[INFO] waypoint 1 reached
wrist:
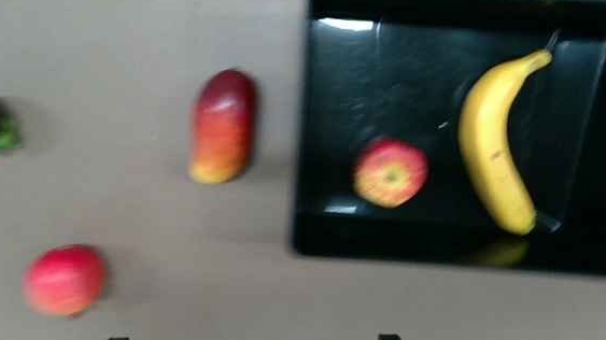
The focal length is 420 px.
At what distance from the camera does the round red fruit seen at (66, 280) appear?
45.9 centimeters
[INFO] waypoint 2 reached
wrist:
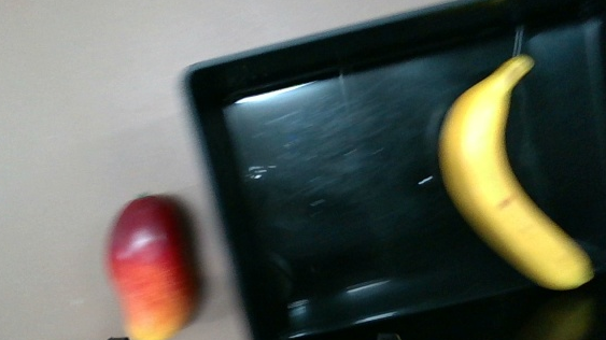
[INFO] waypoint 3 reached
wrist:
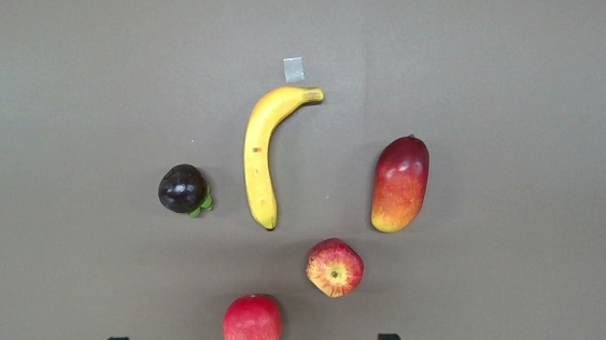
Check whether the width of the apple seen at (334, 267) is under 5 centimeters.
no
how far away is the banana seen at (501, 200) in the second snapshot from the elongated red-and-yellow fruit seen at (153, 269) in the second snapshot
26.6 centimeters
